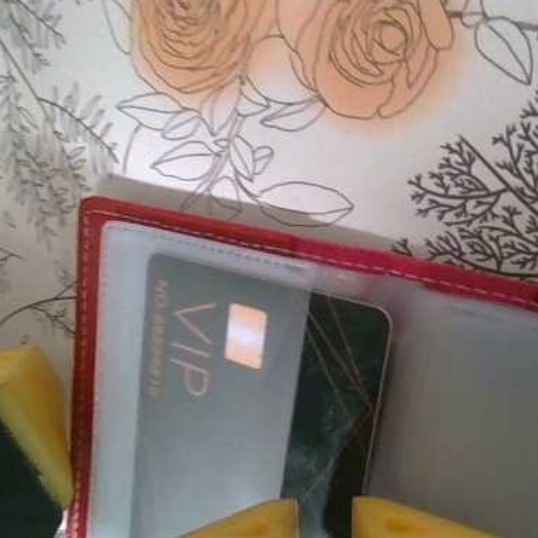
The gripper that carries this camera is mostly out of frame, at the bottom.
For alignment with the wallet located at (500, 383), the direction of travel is right.
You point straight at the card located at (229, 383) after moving 1.9 centimeters left and 1.1 centimeters up.
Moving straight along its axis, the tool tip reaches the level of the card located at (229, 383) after 2.7 centimeters.
